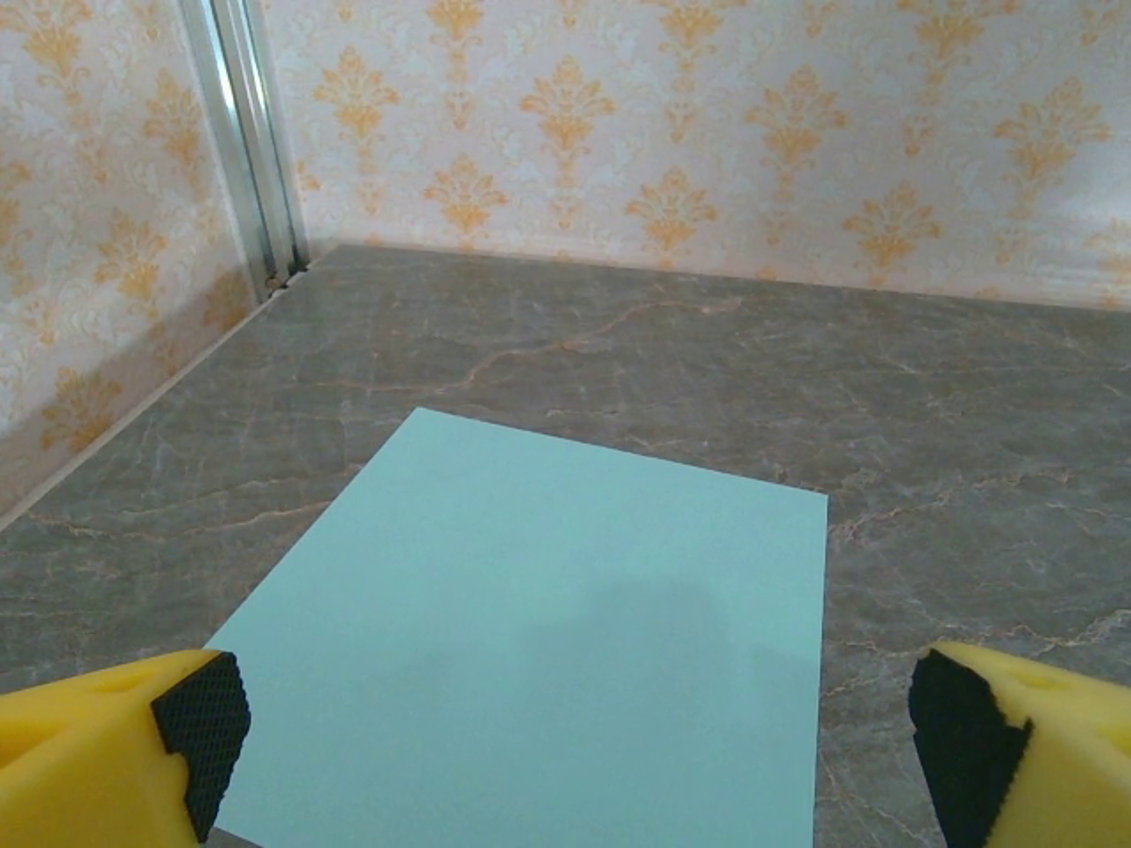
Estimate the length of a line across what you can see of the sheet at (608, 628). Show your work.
Physical size ≈ 20.1 cm
Edges: (221, 628), (820, 628)
Size in pixels = 820 - 221 = 599 px
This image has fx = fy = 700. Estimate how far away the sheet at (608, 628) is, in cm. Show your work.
Depth = focal length * physical size / size in pixels = 700 * 20.1 / 599 = 23.5 cm
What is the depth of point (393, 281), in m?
0.460
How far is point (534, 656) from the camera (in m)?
0.224
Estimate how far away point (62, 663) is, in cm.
22.0
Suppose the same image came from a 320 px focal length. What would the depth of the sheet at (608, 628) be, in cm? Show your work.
Depth = focal length * physical size / size in pixels = 320 * 20.1 / 599 = 10.7 cm
